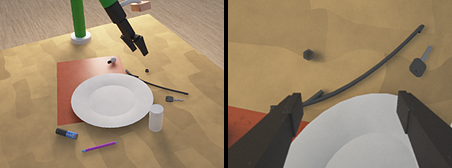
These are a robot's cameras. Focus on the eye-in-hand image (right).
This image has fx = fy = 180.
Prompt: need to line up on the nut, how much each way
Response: Approximately 1.8 inches left and 0.2 inches up.

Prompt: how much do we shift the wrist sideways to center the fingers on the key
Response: Estimate: 4.3 inches right.

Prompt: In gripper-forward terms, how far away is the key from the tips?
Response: Around 5.7 inches forward.

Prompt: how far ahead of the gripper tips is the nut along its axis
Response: 4.0 inches ahead.

